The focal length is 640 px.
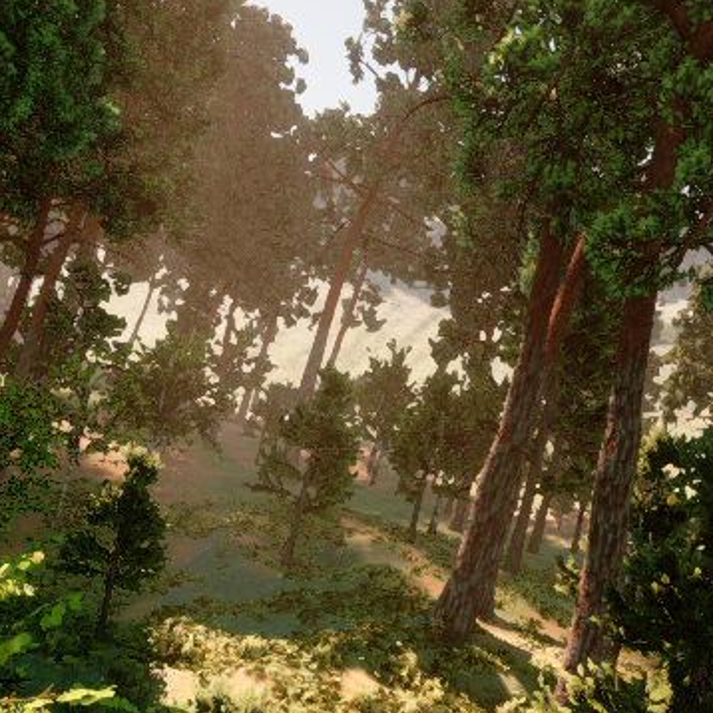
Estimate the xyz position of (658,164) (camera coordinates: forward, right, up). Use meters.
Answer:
(13.36, 6.13, 3.89)

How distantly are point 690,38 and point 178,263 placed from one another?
59.5 meters

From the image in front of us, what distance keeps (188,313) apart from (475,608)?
36.4m

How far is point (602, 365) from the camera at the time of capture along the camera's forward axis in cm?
3236

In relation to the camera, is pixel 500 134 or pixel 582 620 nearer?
pixel 582 620

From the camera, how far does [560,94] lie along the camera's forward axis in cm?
1384

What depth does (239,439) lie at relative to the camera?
54978 mm

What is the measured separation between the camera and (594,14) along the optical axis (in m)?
11.0

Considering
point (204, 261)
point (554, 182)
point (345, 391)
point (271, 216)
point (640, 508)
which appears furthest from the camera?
point (271, 216)

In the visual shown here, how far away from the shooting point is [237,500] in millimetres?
37114

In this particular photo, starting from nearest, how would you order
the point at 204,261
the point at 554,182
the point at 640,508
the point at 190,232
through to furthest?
the point at 554,182 → the point at 640,508 → the point at 190,232 → the point at 204,261

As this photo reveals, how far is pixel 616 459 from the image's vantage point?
1210 cm

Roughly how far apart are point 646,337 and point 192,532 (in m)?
24.6

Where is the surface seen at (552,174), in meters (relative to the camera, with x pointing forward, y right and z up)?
(13.77, 4.12, 3.82)

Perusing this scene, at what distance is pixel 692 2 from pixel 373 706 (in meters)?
14.3

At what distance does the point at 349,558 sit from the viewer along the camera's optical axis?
28.3 m

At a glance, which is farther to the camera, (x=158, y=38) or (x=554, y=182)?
(x=158, y=38)

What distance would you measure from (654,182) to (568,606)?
52.2 feet

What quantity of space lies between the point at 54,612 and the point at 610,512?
10.3 meters

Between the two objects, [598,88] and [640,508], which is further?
[640,508]

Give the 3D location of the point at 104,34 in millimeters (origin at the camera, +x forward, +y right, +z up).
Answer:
(22373, -8843, 11185)

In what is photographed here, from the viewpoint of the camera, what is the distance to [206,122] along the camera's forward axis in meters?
30.7

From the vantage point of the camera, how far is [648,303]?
41.7ft
